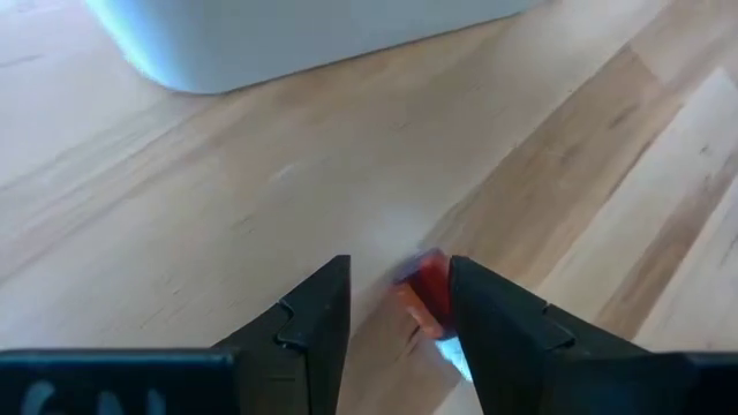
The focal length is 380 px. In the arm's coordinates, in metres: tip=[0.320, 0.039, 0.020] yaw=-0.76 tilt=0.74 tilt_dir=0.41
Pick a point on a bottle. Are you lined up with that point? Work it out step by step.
Bottle: at (429, 293)
Spot straight below the gripper: (382, 284)
Error right in the picture ≈ 0.011 m
Error up in the picture ≈ -0.005 m
Picture right, in the arm's axes = (cos(yaw), sin(yaw)) = (cos(-0.76), sin(-0.76)) = (0.725, -0.689)
Picture up, in the arm's axes = (-sin(yaw), cos(yaw)) = (0.689, 0.725)
Move = error right × picture right + error up × picture up = 0.011 × (0.725, -0.689) + (-0.005) × (0.689, 0.725) = (0.005, -0.011) m
New position = tip + move = (0.320, 0.039) + (0.005, -0.011) = (0.325, 0.028) m
Length of the move = √(0.005² + (-0.011)²) = 0.012 m
Lined up (within 0.02 m)? 0.012 < 0.02, so yes
